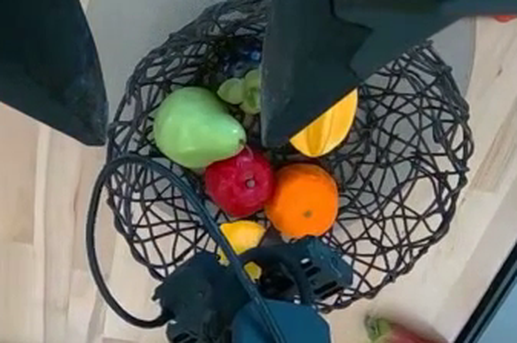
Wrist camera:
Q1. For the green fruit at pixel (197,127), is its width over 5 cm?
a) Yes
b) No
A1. a

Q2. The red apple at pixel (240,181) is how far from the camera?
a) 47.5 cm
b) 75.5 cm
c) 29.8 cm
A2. a

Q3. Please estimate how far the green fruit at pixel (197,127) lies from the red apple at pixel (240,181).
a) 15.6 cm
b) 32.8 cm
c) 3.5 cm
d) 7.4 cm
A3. d

